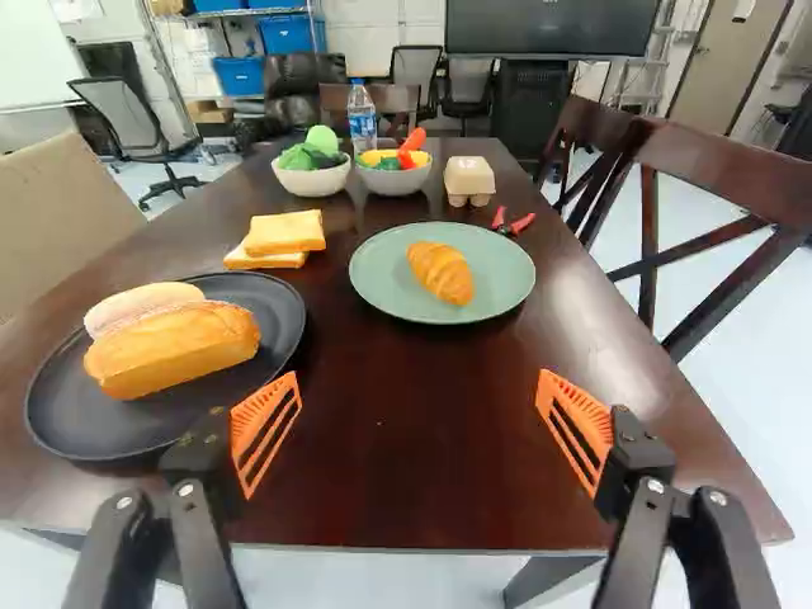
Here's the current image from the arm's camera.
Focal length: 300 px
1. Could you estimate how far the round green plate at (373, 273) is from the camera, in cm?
Close to 42.9 cm.
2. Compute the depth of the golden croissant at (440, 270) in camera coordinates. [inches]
Approximately 15.0 in.
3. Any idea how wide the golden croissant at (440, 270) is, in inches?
Roughly 2.5 in.
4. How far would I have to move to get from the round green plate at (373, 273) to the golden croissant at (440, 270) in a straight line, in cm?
~10.4 cm
